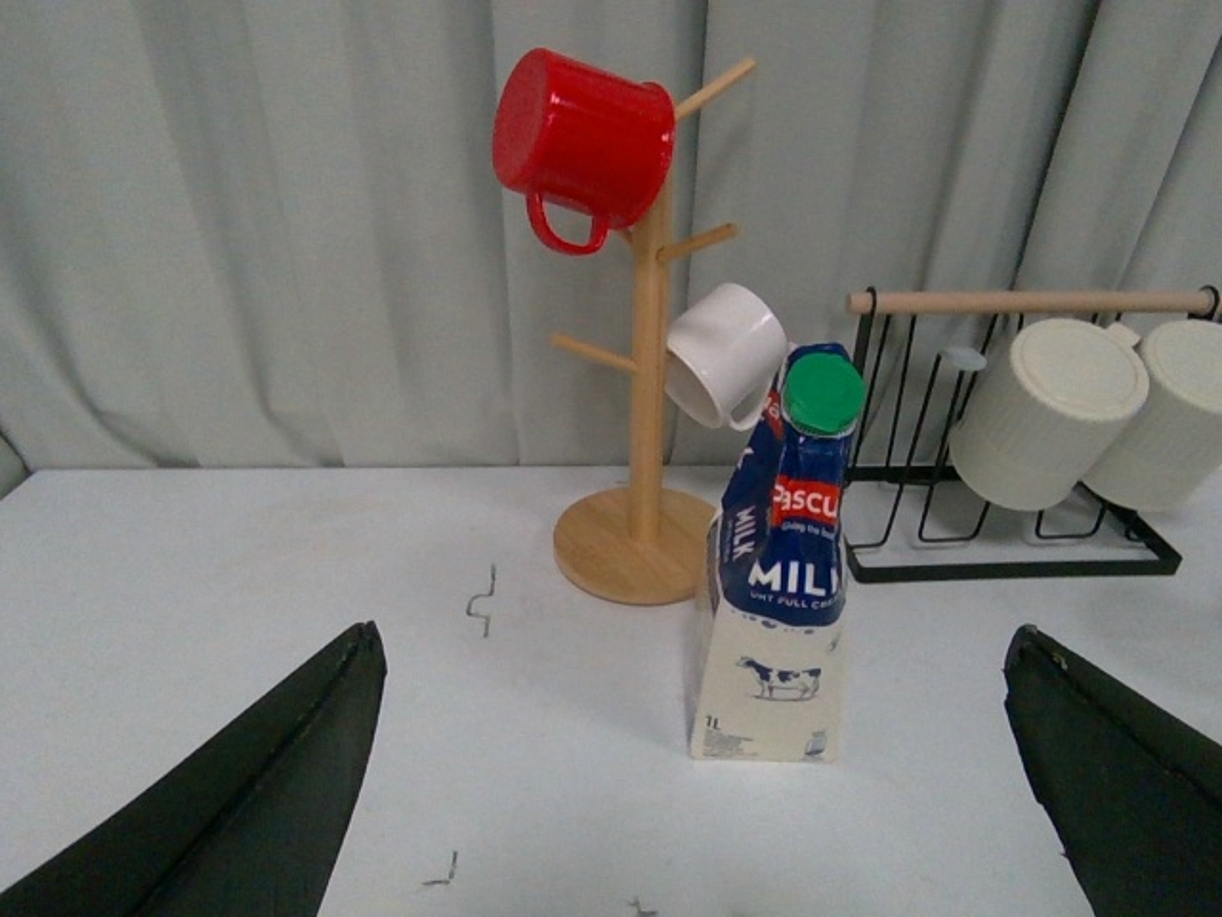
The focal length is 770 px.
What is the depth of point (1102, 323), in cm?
49.3
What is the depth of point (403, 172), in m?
0.480
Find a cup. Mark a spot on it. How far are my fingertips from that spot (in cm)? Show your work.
Where the fingertips would meet: pixel (678, 630), depth ~ 10.2 cm
Cup: pixel (583, 134), depth ~ 35.5 cm
Forward = object depth - fingertip depth = 35.5 - 10.2 = 25.3 cm
Right of the fingertips ~ -2.2 cm
Down from the fingertips ~ -17.8 cm
Distance = sqrt(forward**2 + right**2 + down**2) = sqrt(25.3**2 + (-2.2)**2 + (-17.8)**2) = 31.0 cm
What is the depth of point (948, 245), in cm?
52.1
